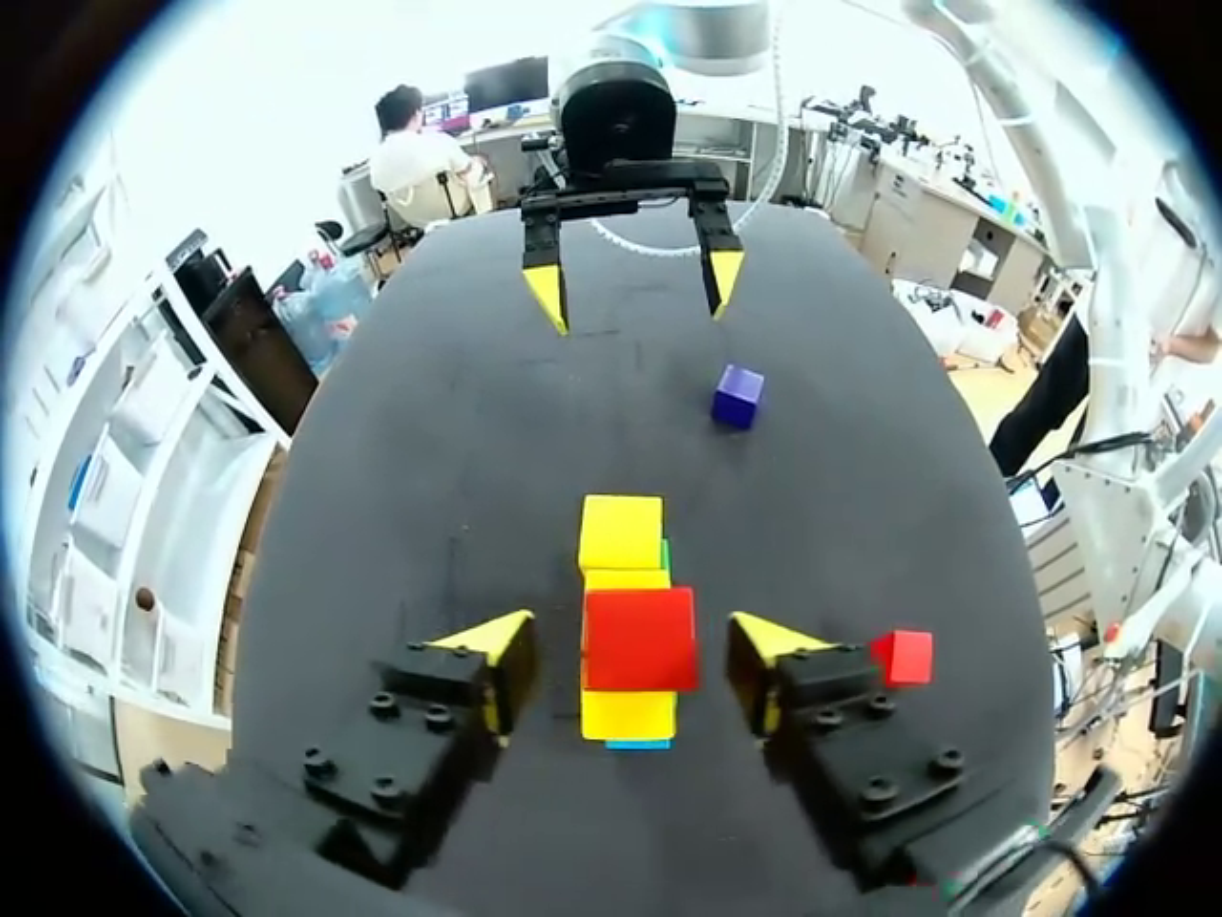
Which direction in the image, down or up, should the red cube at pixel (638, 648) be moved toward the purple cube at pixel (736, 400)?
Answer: up
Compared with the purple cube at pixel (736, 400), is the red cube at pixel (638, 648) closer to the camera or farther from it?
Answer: closer
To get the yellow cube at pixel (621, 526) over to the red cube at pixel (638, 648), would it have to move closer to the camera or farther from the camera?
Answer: closer
